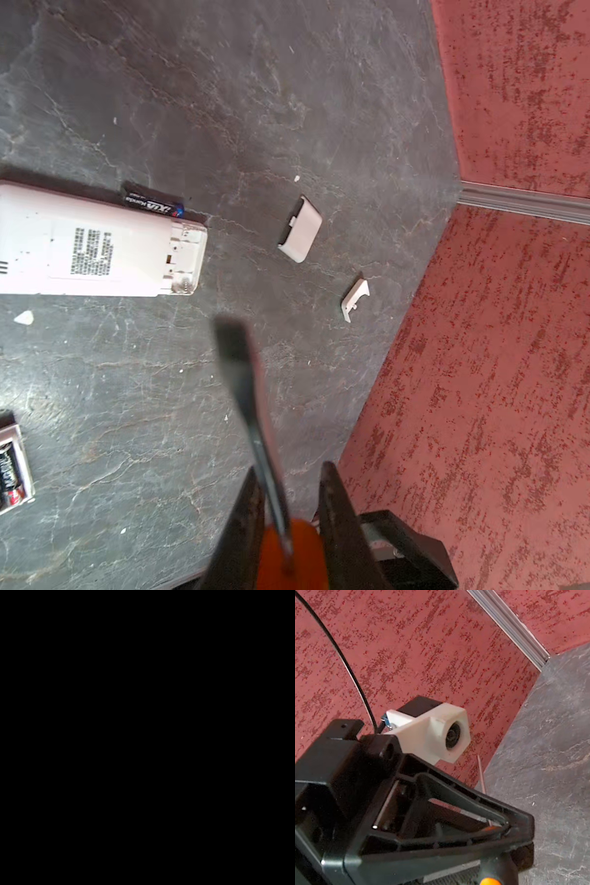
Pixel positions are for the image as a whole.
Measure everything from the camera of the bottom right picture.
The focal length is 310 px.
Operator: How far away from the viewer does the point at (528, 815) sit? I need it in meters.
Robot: 0.150 m
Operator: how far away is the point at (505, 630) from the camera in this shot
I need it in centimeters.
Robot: 79.7 cm
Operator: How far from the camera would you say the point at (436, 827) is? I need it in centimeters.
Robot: 17.8 cm
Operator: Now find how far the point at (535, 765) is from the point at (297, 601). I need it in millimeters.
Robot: 523 mm
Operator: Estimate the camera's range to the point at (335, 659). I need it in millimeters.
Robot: 691 mm
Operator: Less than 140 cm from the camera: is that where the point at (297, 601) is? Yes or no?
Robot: Yes
